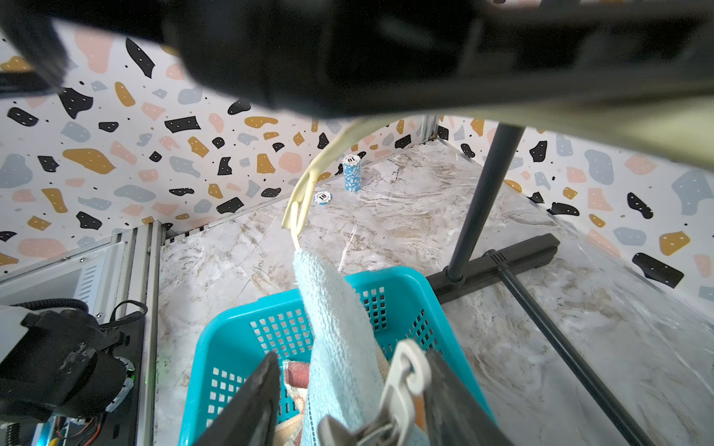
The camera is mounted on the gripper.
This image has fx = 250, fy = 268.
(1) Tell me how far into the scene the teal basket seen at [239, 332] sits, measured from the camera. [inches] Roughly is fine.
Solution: 11 in
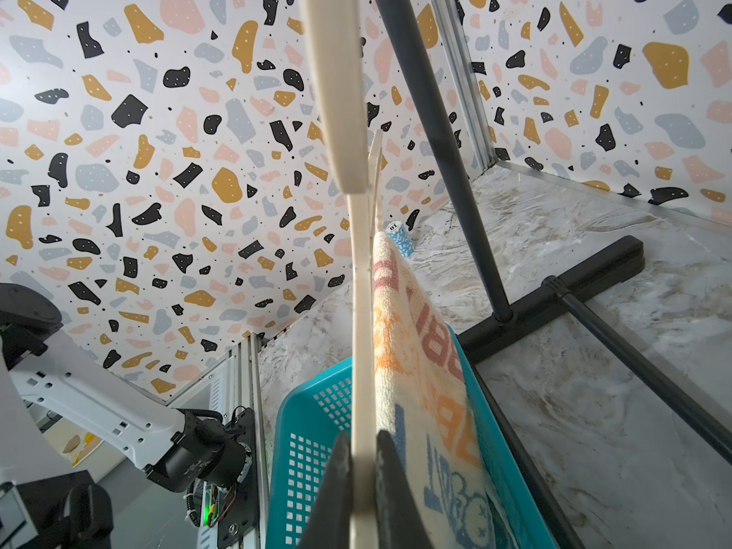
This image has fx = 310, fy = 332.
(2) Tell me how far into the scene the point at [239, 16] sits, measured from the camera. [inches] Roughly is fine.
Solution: 20 in
